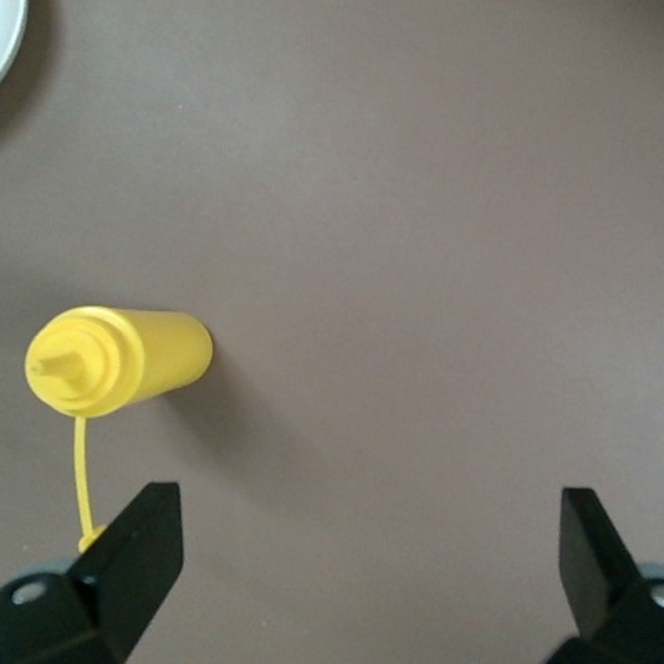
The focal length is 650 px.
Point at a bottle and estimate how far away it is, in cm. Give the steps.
Position in the image: (122, 358)
Edges: (99, 306), (136, 402)
Span in pixels = sqrt((136 - 99)^2 + (402 - 306)^2) = 103 px
True span ≈ 4.5 cm
Depth = focal length * true span / span in pixels = 650 * 4.5 / 103 = 28.4 cm
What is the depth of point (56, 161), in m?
0.42
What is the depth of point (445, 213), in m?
0.43
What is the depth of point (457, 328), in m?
0.42
